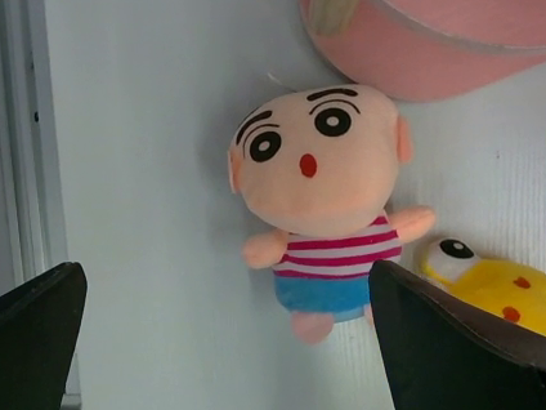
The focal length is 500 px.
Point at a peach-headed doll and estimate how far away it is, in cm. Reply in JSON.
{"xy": [316, 156], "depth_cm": 30.9}
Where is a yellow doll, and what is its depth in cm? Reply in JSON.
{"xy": [519, 293], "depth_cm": 31.6}
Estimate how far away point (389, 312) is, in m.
0.129
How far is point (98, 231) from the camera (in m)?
0.428
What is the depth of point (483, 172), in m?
0.378
